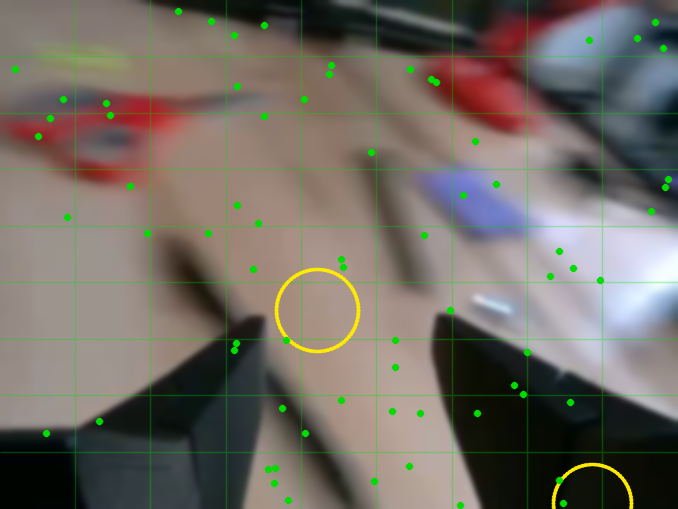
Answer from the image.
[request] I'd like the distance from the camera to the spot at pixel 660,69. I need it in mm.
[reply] 3474 mm or so.
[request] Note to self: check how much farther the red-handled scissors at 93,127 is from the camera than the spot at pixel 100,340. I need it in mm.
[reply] It's 71 mm farther away.
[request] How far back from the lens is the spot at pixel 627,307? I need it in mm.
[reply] 342 mm or so.
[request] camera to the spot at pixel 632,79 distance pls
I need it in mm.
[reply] Looks like 3639 mm.
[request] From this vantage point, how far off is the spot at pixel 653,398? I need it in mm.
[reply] Somewhere near 276 mm.
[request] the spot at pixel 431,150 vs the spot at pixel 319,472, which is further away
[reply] The farther one is the spot at pixel 431,150.
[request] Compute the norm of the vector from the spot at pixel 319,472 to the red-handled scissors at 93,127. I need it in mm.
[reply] 207 mm or so.
